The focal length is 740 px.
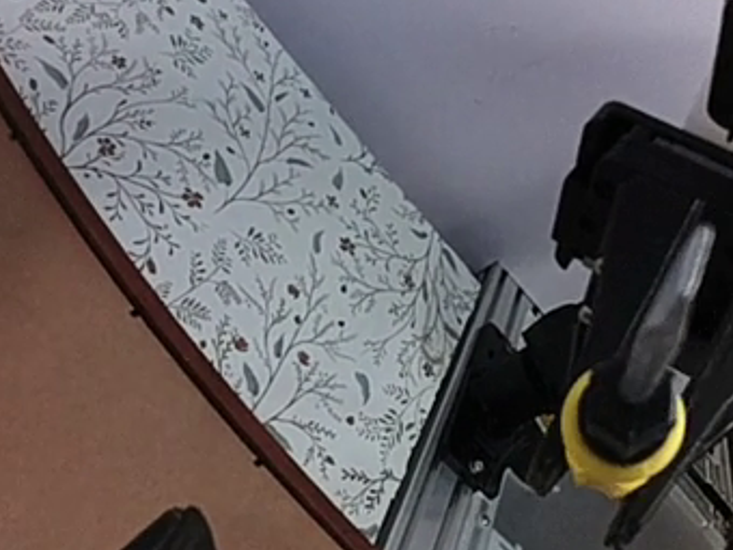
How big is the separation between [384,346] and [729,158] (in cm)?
44.8

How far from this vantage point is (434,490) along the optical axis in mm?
561

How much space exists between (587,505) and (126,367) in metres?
0.50

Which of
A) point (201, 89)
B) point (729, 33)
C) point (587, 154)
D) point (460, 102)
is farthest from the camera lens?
point (460, 102)

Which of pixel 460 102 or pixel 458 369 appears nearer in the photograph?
pixel 458 369

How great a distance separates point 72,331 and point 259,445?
13.3 cm

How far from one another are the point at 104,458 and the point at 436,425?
30.7 centimetres

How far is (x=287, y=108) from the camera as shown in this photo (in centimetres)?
68.6

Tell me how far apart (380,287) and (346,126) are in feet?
0.65

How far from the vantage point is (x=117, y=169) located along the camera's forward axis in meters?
0.49

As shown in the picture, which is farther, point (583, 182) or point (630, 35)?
point (630, 35)

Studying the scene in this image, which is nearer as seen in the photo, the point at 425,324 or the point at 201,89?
the point at 201,89

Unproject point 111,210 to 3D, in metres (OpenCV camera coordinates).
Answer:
(-0.171, -0.039, 0.471)

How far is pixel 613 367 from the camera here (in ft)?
0.30

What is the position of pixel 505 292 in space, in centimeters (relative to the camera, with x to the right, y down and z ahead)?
(15.4, 2.0, 80.9)

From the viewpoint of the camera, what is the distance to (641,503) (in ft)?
0.48

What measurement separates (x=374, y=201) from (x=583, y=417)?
2.044ft

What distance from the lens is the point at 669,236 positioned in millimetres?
168

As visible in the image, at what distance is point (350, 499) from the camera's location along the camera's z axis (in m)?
0.50

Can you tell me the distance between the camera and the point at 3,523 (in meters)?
0.31

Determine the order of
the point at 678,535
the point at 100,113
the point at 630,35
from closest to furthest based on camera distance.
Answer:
the point at 100,113 → the point at 630,35 → the point at 678,535

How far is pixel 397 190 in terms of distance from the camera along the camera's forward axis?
763mm

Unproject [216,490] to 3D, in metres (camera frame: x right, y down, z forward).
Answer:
(-0.089, 0.126, 0.415)
